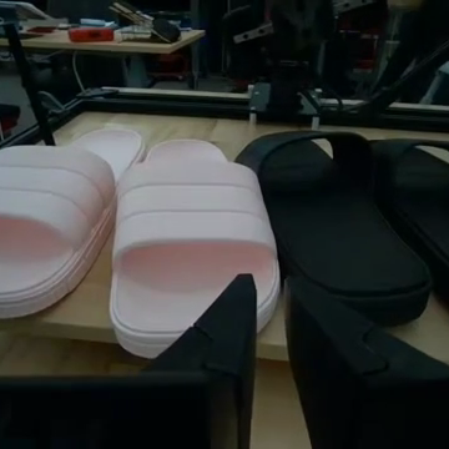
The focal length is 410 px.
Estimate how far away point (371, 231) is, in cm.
26.7
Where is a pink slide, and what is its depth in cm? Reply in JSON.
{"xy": [193, 235], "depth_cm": 22.5}
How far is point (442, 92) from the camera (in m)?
1.861
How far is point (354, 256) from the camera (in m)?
0.240
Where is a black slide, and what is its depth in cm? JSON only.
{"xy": [343, 250], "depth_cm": 24.7}
